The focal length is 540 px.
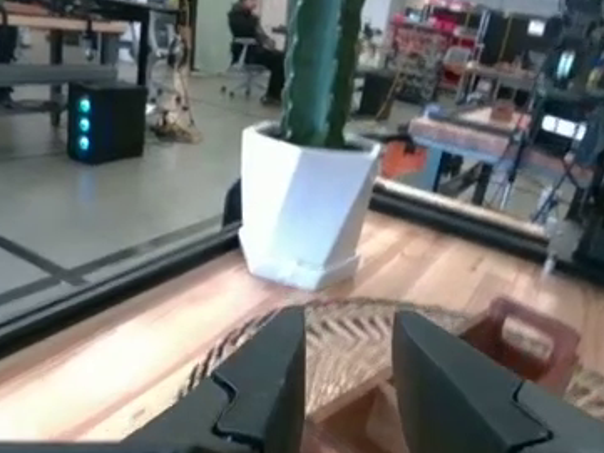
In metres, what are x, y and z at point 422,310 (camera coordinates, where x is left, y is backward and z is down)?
(-0.114, -0.511, 0.080)

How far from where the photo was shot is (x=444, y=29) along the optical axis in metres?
4.300

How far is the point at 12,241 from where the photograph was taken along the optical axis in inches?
93.55

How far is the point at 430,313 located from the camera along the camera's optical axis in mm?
506

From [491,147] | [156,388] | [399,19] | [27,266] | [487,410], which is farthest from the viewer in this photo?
[399,19]

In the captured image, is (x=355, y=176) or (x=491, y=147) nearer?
(x=355, y=176)

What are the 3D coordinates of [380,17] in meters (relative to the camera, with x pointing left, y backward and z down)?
(-0.640, -4.441, -1.699)

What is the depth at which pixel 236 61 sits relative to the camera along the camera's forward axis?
510.1cm

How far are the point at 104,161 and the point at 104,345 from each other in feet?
11.470

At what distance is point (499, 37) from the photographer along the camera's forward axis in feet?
13.496

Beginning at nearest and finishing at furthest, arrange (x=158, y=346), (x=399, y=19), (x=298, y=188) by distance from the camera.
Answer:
(x=158, y=346)
(x=298, y=188)
(x=399, y=19)

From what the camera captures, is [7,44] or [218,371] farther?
[7,44]

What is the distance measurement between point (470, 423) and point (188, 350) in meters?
0.363

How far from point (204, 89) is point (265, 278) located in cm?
501.7

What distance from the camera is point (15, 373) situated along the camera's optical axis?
0.360 meters

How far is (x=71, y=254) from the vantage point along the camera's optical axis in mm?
2353

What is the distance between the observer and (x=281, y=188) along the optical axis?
50.9 centimetres

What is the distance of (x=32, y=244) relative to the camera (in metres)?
2.392

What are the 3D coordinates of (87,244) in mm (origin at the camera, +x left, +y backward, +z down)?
(978, -2483, 85)

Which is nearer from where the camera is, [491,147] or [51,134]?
[491,147]

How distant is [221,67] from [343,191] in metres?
4.829

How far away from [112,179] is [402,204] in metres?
2.847

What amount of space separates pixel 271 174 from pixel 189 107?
4629mm
